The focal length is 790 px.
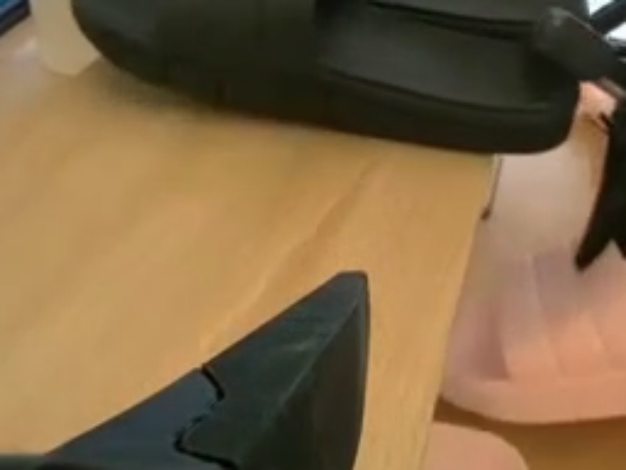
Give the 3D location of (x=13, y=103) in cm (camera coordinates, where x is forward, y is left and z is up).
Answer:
(65.2, 23.0, 10.4)

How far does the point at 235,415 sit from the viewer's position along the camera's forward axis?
0.071m

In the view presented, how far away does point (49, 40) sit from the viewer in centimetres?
68.8

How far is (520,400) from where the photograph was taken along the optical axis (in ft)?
1.243

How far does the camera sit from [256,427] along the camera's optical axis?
0.226ft

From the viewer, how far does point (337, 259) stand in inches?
11.09

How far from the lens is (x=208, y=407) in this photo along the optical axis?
7.2cm

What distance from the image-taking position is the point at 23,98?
2.166 ft

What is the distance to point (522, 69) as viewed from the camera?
358 millimetres

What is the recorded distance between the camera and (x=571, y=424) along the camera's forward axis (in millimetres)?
408
